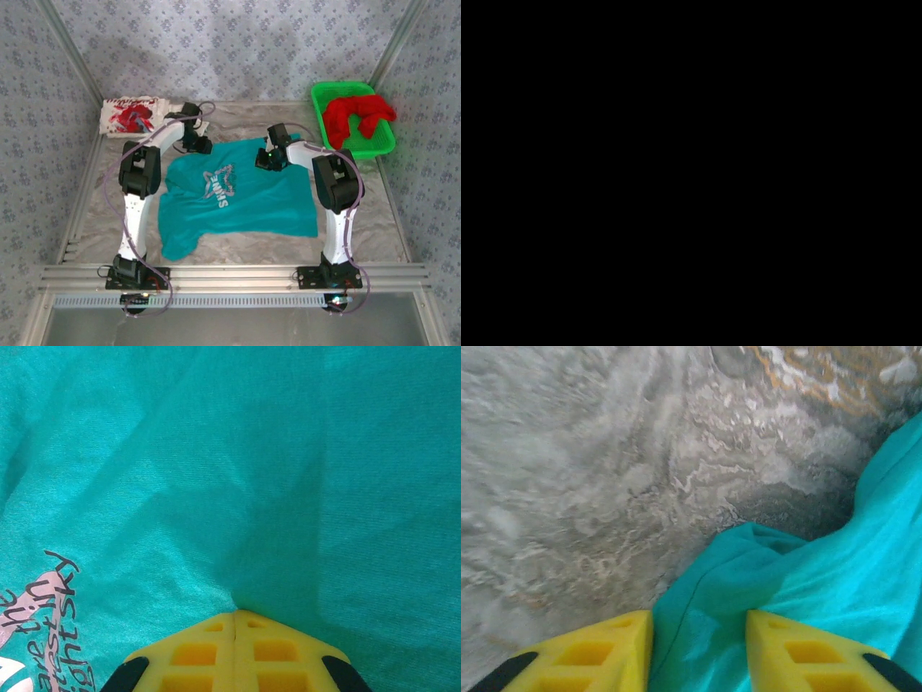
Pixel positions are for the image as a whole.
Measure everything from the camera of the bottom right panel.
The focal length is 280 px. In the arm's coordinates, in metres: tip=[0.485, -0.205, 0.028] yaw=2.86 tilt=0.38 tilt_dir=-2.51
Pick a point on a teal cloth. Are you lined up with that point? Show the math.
Teal cloth: at (706, 591)
Spot straight below the gripper: (698, 625)
Gap right in the image ≈ 0.000 m
Gap up in the image ≈ 0.015 m
Image right, in the arm's axes = (cos(yaw), sin(yaw)) = (cos(2.86), sin(2.86)) = (-0.961, 0.278)
Image up, in the arm's axes = (-sin(yaw), cos(yaw)) = (-0.278, -0.961)
Move = gap right × image right + gap up × image up = 0.000 × (-0.961, 0.278) + 0.015 × (-0.278, -0.961) = (-0.004, -0.014) m
Goal = tip + move = (0.485, -0.205) + (-0.004, -0.014) = (0.481, -0.219) m
Length of the move = √((-0.004)² + (-0.014)²) = 0.015 m
Lined up (within 0.02 m)? 0.015 < 0.02, so yes
